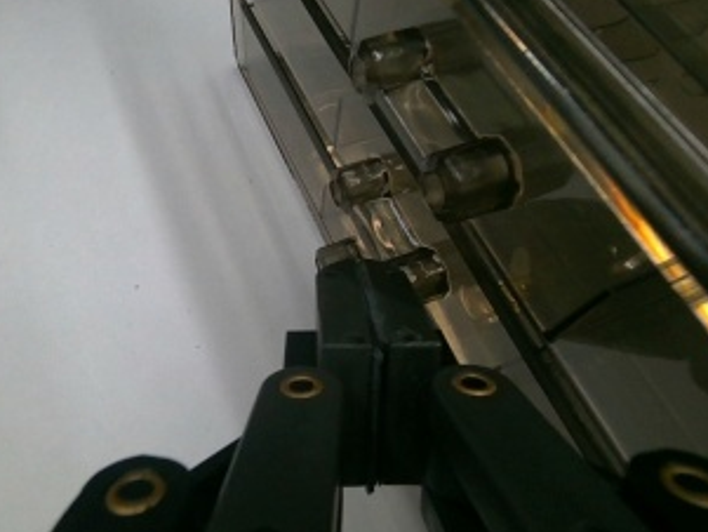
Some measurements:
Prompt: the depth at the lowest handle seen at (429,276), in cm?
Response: 8.8 centimetres

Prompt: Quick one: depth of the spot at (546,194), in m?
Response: 0.072 metres

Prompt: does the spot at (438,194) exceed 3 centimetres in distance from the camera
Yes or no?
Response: Yes

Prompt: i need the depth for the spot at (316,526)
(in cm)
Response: 4.8 centimetres

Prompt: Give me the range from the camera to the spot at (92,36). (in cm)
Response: 20.1 centimetres

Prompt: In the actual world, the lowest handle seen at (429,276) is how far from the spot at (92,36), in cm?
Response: 19.0 centimetres

